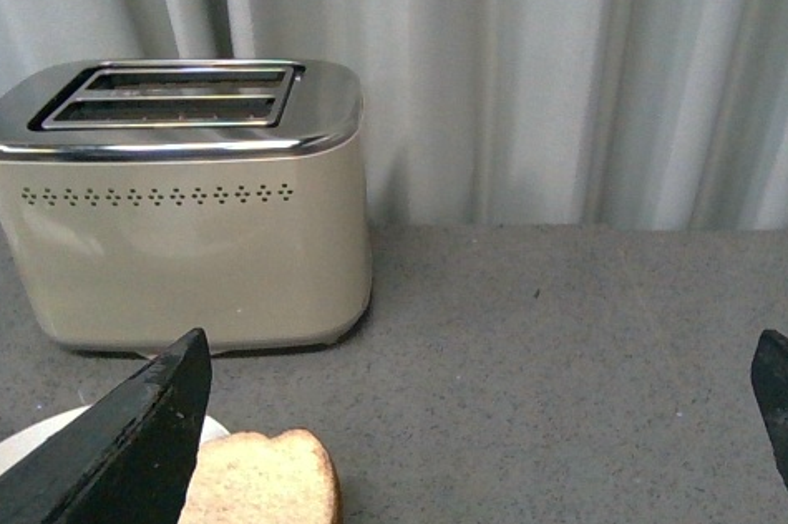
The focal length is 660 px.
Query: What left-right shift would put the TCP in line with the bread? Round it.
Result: 8 cm left
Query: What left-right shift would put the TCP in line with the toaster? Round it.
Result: 16 cm left
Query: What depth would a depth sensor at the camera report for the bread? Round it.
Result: 31 cm
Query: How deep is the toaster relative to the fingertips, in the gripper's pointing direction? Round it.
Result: 28 cm
